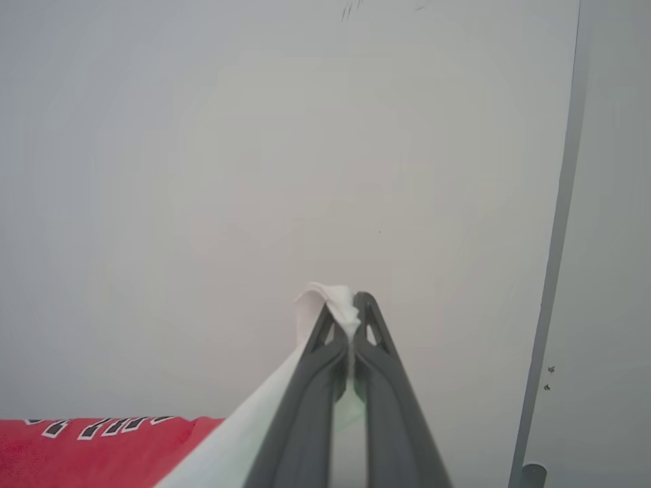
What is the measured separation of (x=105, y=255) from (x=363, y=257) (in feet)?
1.264

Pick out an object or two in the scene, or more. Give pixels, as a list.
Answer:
- red cloth [50,446]

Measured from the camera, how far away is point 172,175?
1.542 feet

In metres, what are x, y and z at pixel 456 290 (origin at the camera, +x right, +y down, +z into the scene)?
(0.178, 0.063, 0.443)

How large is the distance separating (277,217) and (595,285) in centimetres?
44.5

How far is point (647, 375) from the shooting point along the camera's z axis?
1.483 feet

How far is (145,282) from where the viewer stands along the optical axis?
0.521 m

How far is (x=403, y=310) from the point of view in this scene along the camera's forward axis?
47.6cm

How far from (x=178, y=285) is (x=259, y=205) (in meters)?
0.183

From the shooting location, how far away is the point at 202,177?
0.464 meters

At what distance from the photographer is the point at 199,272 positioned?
1.683ft

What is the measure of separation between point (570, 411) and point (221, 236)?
59.5 cm

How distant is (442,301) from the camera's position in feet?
1.488

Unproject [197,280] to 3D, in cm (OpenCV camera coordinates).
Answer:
(-19.1, 5.5, 51.4)

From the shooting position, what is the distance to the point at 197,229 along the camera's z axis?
19.66 inches
